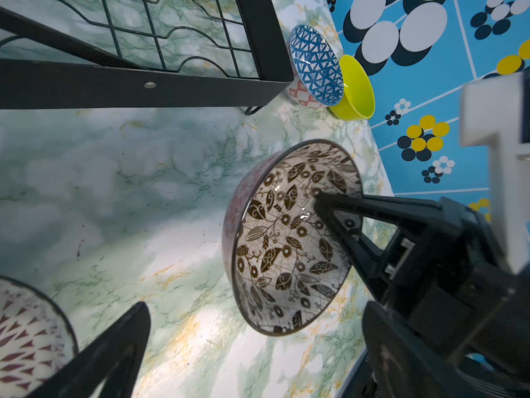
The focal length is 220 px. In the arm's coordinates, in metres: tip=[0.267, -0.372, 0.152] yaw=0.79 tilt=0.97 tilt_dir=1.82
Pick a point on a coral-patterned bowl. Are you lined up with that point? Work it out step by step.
Coral-patterned bowl: pixel (286, 263)
Going straight down, the gripper lands at: (161, 289)
Error right in the image ~ 0.079 m
Error up in the image ~ 0.020 m
Image right, in the arm's axes = (cos(yaw), sin(yaw)) = (cos(0.79), sin(0.79)) = (0.704, 0.710)
Image up, in the arm's axes = (-sin(yaw), cos(yaw)) = (-0.710, 0.704)
Move = error right * image right + error up * image up = 0.079 * (0.704, 0.710) + 0.020 * (-0.710, 0.704) = (0.041, 0.070) m
Target = tip + move = (0.267, -0.372) + (0.041, 0.070) = (0.308, -0.302) m
Length of the move = sqrt(0.041**2 + 0.070**2) = 0.081 m
Lined up (within 0.02 m)? 0.081 >= 0.02, so no
